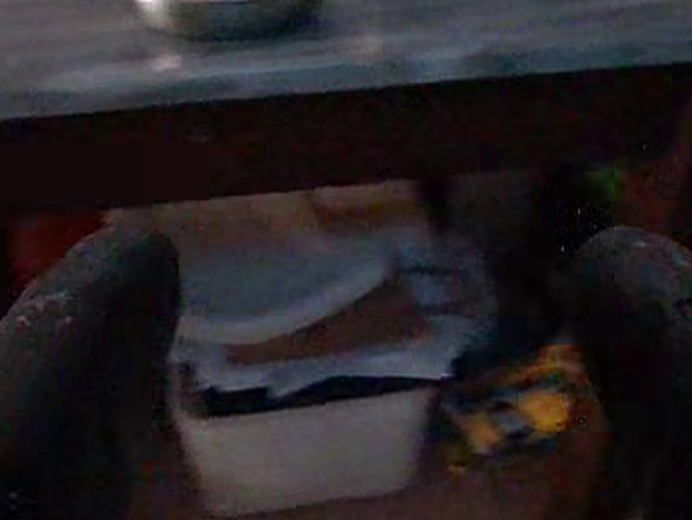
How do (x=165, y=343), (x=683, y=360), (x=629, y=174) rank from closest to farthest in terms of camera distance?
(x=683, y=360), (x=165, y=343), (x=629, y=174)

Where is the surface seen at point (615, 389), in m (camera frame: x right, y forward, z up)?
(0.032, 0.088, -0.015)

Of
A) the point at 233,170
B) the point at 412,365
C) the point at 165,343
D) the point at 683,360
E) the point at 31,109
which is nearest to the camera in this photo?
the point at 683,360

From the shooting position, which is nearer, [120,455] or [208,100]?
[120,455]

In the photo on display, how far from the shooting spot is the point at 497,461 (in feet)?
3.173

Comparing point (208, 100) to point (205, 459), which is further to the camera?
point (205, 459)

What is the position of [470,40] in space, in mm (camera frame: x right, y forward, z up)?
(68, 401, 121)

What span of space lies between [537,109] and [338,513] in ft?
2.187

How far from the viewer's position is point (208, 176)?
400 mm

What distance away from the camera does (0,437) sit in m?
0.060

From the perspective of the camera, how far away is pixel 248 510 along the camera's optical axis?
3.037ft

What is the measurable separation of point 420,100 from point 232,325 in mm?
469

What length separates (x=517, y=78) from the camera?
1.308 feet

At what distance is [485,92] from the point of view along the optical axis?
402 millimetres

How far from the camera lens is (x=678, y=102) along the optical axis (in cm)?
43.8

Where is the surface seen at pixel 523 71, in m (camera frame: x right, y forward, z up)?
(0.095, 0.395, 0.102)

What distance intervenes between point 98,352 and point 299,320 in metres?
0.754

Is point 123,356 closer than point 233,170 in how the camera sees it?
Yes

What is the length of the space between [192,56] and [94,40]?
65 mm

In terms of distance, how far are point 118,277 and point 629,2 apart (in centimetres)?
46.1

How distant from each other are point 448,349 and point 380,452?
0.161m

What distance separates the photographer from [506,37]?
0.407 m

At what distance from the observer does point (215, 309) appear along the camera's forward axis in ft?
2.677
